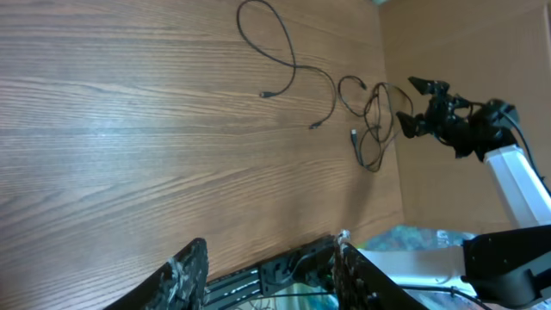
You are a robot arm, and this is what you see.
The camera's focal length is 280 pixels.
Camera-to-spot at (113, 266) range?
17.1 inches

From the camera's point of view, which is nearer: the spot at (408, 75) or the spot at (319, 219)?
the spot at (319, 219)

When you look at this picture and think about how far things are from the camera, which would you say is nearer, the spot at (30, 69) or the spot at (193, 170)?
the spot at (30, 69)

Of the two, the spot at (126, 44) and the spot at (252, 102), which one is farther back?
the spot at (252, 102)

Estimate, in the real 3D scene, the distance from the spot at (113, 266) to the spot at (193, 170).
7.8 inches

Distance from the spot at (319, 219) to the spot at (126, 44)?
22.6 inches

